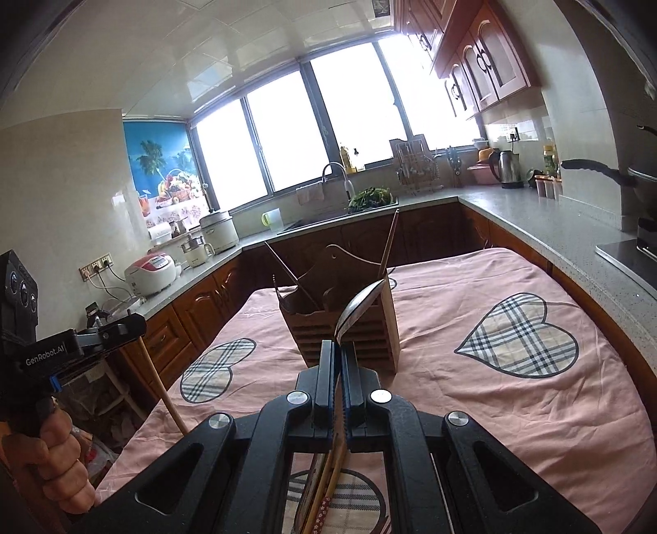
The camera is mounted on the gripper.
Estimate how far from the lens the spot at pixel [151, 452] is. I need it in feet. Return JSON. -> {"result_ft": 0.9}
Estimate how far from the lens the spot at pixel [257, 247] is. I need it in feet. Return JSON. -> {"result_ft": 5.4}
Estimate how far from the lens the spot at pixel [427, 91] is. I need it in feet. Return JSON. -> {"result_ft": 5.1}
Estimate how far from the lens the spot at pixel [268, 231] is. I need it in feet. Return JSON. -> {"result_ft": 6.6}
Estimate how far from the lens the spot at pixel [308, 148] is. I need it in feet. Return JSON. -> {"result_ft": 6.6}
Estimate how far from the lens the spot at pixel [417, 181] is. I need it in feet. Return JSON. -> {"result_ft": 5.1}
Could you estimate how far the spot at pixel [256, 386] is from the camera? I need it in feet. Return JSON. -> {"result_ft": 1.3}
